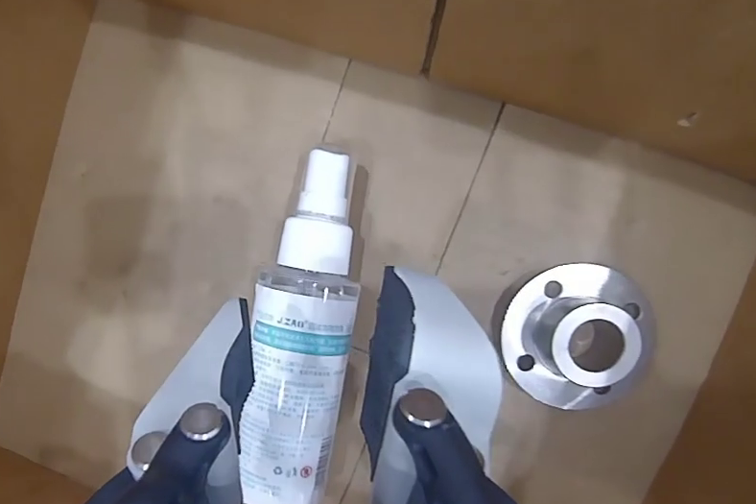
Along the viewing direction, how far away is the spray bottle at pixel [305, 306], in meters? Its depth is about 0.146m.
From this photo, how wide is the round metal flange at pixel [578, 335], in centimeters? Probably around 5.8cm.
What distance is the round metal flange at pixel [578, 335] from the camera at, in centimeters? Roughly 17.0cm from the viewpoint.
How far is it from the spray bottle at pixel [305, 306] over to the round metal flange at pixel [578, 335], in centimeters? They're about 10.6cm apart.
